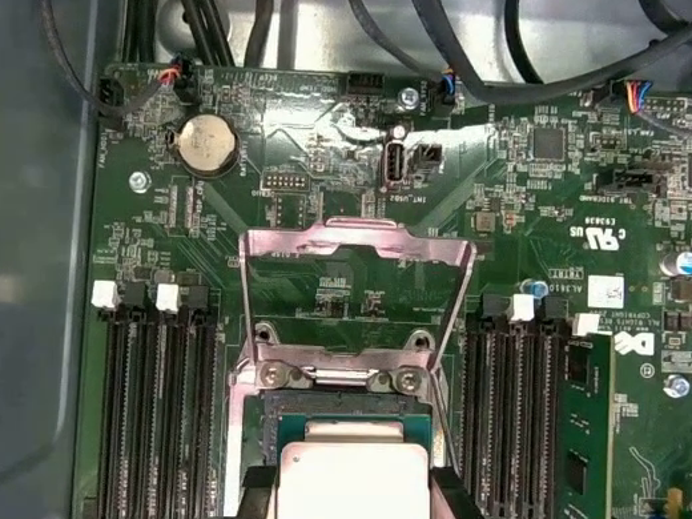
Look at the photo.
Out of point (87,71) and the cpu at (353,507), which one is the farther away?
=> point (87,71)
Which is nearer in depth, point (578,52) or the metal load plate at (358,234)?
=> the metal load plate at (358,234)
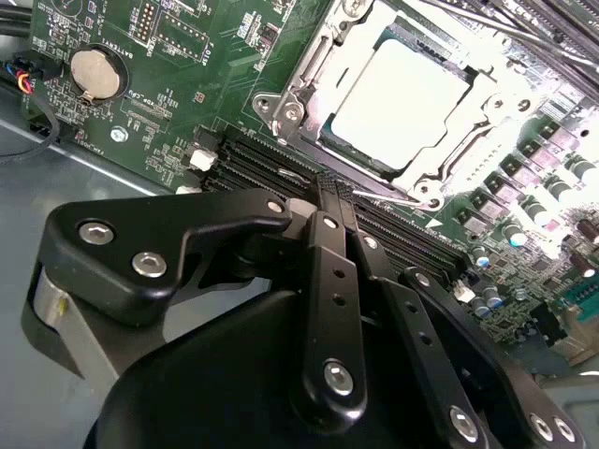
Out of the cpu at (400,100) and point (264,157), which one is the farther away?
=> point (264,157)
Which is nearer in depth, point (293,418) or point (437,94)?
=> point (293,418)
